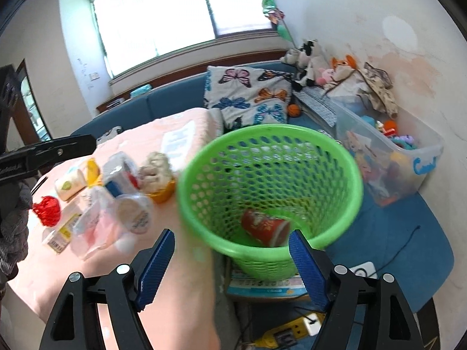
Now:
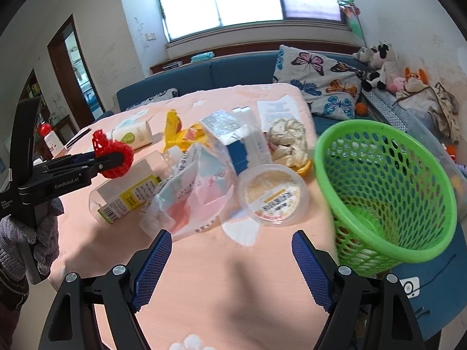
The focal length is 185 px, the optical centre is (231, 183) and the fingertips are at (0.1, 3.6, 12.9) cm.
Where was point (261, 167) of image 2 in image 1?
[121, 198]
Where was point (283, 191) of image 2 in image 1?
[143, 212]
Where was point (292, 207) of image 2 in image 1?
[150, 223]
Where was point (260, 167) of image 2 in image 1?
[120, 198]
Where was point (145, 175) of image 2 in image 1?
[73, 214]
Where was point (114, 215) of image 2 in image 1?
[59, 246]
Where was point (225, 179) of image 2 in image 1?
[112, 209]
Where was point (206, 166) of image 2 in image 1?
[103, 202]
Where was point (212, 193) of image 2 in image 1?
[108, 220]
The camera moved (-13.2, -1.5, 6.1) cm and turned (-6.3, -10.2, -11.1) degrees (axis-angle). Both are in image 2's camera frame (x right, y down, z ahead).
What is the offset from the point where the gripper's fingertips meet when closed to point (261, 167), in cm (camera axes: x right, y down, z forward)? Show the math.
Match in image 1: (121, 198)
Lens distortion: too large to triangulate
Depth by eye ≈ 17.0 cm
Right of the camera = (x - centre x) · depth / focal length = (261 - 231) · 17.0 / 185 = 2.8 cm
Down from the camera = (y - centre y) · depth / focal length = (167 - 183) · 17.0 / 185 = -1.5 cm
From the fingertips = (right, down, depth) - fingertips = (2.8, -1.5, 17.0) - (0.1, 3.6, 12.9) = (2.7, -5.1, 4.1) cm
Between the fingers? no
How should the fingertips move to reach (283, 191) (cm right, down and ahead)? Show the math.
Match in image 1: (143, 212)
Lens distortion: too large to triangulate
Depth by eye ≈ 18.1 cm
Right of the camera = (x - centre x) · depth / focal length = (283 - 231) · 18.1 / 185 = 5.1 cm
Down from the camera = (y - centre y) · depth / focal length = (191 - 183) · 18.1 / 185 = 0.8 cm
From the fingertips = (right, down, depth) - fingertips = (5.1, 0.8, 18.1) - (0.1, 3.6, 12.9) = (5.0, -2.8, 5.2) cm
Between the fingers? no
